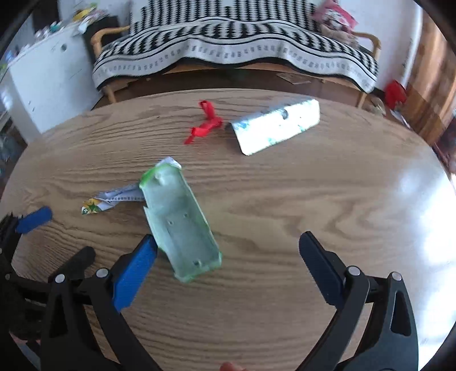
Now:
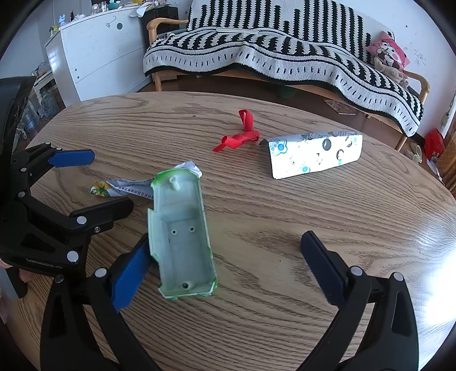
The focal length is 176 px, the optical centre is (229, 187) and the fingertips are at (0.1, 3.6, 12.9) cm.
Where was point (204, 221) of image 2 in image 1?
[197, 204]
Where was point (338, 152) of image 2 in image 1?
[298, 120]
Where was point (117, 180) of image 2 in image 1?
[104, 193]
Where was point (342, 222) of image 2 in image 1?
[315, 178]
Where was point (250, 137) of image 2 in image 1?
[215, 123]
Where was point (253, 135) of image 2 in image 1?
[217, 121]
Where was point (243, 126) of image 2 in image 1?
[206, 116]
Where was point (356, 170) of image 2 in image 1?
[319, 132]
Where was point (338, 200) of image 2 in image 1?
[307, 160]
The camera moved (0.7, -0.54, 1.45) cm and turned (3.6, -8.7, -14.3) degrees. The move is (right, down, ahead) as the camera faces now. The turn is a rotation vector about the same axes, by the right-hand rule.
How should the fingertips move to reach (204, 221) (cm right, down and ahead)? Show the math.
Same point in image 1: (197, 204)
Lens distortion: small
With the camera's turn undone = (197, 204) rotated by (-3.6, 8.7, 14.3) degrees = (219, 210)
Shift in x = 219 - 204 = 15 px
Pixels from centre = 219 - 229 = -10 px
Depth = (focal length * move right - pixels from centre * move ahead) / shift = (176 * 0.7 - (-10) * 1.45) / 15 = (123.2 - (-14.5)) / 15 = 137.7 / 15 = 9.2 cm
Right of the camera = (x - centre x) * depth / focal length = (204 - 229) * 9.2 / 176 = -1.3 cm
Down from the camera = (y - centre y) * depth / focal length = (221 - 187) * 9.2 / 176 = 1.8 cm
From the fingertips = (right, down, depth) - fingertips = (-1.3, 1.8, 9.2) - (0.1, 3.6, 12.9) = (-1.4, -1.8, -3.7) cm
Would closing now pinch that exact spot? no
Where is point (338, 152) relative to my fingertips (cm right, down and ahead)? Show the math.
Same point in image 1: (298, 120)
Lens distortion: too large to triangulate
Estimated depth ~ 14.5 cm
Right of the camera ~ 10.7 cm
Down from the camera ~ -3.3 cm
From the fingertips = (right, down, depth) - fingertips = (10.7, -3.3, 14.5) - (0.1, 3.6, 12.9) = (10.6, -6.9, 1.6) cm
Would closing now pinch that exact spot? no
